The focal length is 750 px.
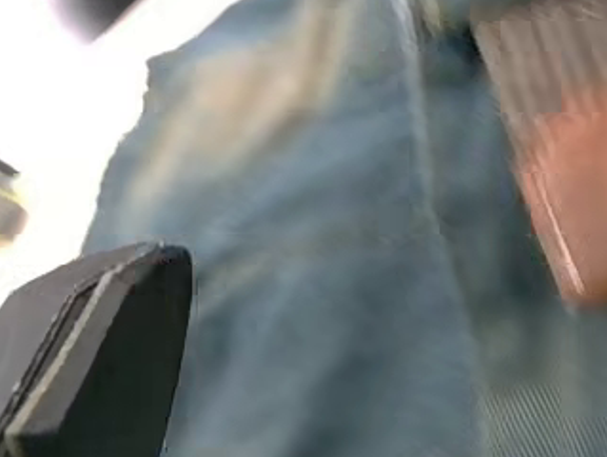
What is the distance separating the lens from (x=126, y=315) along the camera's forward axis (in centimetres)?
7.9

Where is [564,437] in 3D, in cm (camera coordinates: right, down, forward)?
(4.5, 3.6, 12.5)

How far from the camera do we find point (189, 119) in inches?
11.25

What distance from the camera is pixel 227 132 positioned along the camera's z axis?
0.261 meters

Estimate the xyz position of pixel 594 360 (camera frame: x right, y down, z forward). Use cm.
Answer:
(5.2, 2.3, 12.8)

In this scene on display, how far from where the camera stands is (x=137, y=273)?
8.5cm

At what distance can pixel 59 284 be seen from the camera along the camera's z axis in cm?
8.2

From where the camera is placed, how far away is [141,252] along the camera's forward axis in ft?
0.303

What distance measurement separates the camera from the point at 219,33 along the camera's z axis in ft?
1.277

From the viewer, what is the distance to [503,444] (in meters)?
0.132

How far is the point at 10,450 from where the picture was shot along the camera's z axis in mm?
63

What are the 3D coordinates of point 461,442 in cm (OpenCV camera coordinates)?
(3.0, 4.0, 13.7)
